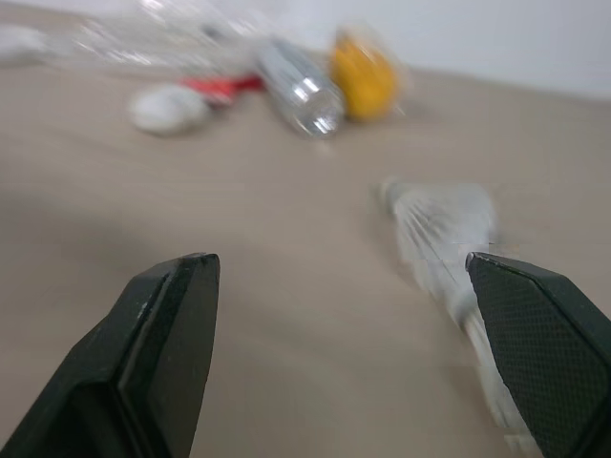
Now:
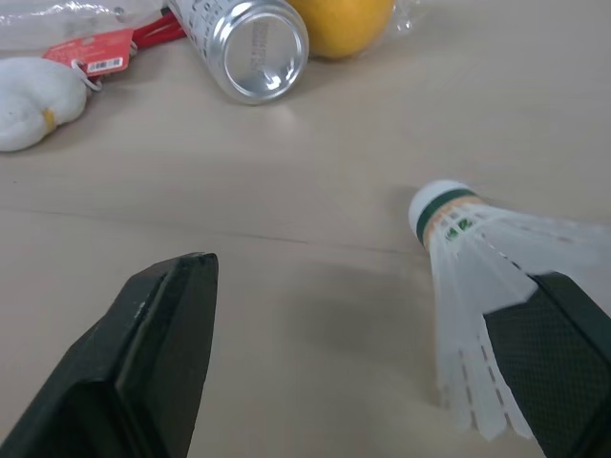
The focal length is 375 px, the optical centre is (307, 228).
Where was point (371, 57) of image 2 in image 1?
[377, 123]
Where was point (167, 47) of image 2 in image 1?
[249, 94]
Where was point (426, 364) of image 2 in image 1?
[384, 250]
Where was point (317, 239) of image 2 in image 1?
[339, 201]
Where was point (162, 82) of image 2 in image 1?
[247, 114]
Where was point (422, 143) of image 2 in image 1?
[398, 170]
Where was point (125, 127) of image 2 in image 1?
[227, 135]
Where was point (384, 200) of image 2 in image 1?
[374, 191]
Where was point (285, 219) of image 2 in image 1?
[323, 191]
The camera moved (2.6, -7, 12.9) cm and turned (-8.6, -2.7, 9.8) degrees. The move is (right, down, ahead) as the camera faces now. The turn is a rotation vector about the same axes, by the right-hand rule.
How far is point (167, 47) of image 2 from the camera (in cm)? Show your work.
Same point in image 1: (249, 94)
Lens distortion: small
Corrected for the turn = (249, 94) rotated by (8.6, 2.7, -9.8) degrees = (236, 39)
Shift in x = 236 − 167 = 69 px
Pixels from centre = 236 − 307 = -71 px
Depth = (focal length × move right − pixels from centre × move ahead) ÷ shift = (375 × 2.6 − (-71) × 12.9) ÷ 69 = (975 − (-915.9)) ÷ 69 = 1890.9 ÷ 69 = 27.4 cm
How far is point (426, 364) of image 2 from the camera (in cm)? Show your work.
Same point in image 1: (384, 250)
Lens distortion: small
Corrected for the turn = (384, 250) rotated by (8.6, 2.7, -9.8) degrees = (401, 179)
Shift in y = 179 − 364 = -185 px
Pixels from centre = 179 − 228 = -49 px
Depth = (focal length × move down − pixels from centre × move ahead) ÷ shift = (375 × (-7) − (-49) × 12.9) ÷ (-185) = (-2625 − (-632.1)) ÷ (-185) = -1992.9 ÷ (-185) = 10.8 cm
